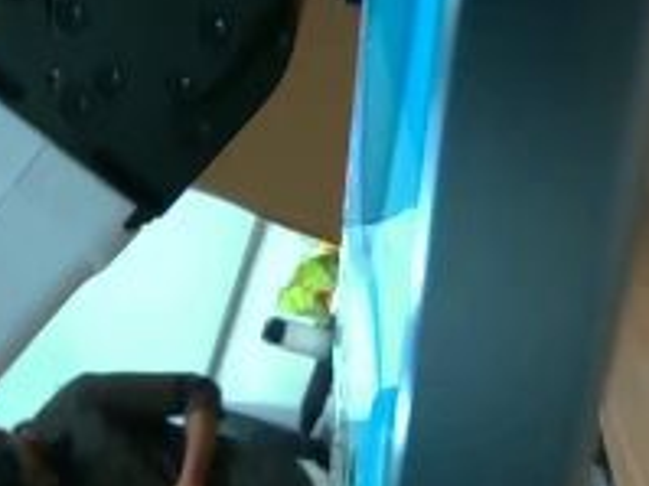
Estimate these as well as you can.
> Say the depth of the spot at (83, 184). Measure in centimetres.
23.3 cm.
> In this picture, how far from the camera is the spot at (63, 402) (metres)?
Roughly 2.208 m.
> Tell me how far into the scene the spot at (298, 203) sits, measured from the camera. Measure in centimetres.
Looks like 82.8 cm.
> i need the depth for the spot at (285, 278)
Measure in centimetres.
Roughly 243.5 cm from the viewpoint.
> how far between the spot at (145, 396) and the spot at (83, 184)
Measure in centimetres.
Looks like 203.5 cm.
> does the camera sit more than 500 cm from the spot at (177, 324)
no
